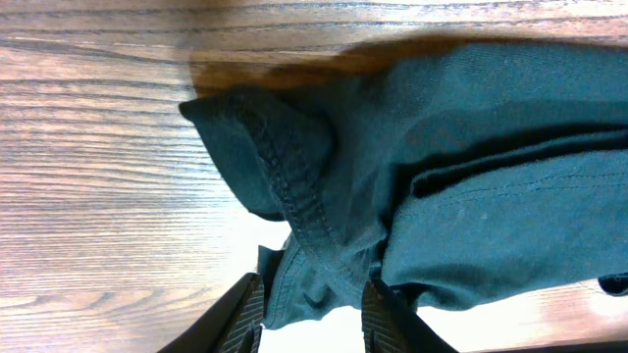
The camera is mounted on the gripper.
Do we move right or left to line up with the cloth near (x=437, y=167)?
right
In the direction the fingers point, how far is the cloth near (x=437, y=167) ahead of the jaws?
2.3 inches
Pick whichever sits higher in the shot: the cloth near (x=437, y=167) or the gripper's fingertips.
the cloth near (x=437, y=167)
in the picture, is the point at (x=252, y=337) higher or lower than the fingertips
lower
